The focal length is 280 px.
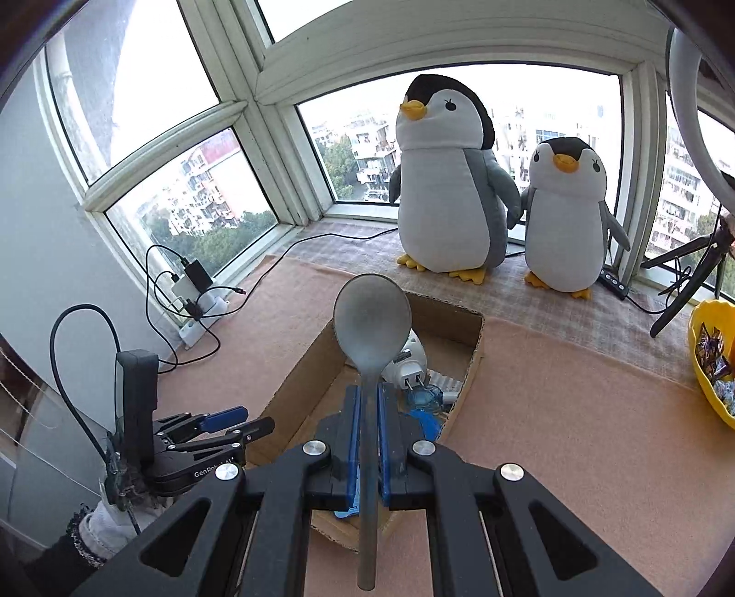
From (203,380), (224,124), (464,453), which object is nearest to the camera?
(464,453)

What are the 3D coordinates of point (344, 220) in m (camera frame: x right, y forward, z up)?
(-0.058, 0.656, 0.239)

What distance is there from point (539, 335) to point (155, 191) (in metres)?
0.742

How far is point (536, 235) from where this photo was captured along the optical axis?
31.6 centimetres

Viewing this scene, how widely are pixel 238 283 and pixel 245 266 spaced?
0.165 feet

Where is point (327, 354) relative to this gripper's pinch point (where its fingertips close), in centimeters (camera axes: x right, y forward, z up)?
(-5.1, 21.0, -0.5)

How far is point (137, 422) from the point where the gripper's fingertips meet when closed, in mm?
162

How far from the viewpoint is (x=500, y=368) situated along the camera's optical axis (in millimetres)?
300

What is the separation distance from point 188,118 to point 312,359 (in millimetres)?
603

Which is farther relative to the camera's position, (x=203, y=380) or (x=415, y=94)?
(x=203, y=380)

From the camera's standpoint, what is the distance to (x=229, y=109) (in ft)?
1.440

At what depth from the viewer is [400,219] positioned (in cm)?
43.0

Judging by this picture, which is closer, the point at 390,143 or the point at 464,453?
the point at 464,453

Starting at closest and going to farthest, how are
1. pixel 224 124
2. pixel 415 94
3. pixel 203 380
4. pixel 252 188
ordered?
pixel 415 94 < pixel 203 380 < pixel 224 124 < pixel 252 188

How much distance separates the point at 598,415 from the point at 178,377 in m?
0.662

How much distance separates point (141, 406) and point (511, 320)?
0.401 metres

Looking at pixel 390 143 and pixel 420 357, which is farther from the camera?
pixel 390 143

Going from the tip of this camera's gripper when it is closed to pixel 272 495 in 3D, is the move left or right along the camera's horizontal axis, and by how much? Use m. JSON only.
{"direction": "left", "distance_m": 0.025}

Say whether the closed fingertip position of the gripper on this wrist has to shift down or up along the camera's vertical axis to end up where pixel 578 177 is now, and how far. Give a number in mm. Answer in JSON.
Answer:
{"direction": "up", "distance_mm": 196}

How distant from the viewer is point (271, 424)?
256 mm

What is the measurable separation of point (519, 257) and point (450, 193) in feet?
0.561

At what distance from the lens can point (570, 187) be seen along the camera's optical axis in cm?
23.8

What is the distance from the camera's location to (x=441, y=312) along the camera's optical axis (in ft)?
1.042

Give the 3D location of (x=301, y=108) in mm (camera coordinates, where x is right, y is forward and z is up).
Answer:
(-154, 503, 483)

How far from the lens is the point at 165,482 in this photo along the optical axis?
0.133 metres

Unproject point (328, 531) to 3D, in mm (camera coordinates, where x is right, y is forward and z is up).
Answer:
(-33, 185, -175)

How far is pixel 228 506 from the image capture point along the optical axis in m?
0.052
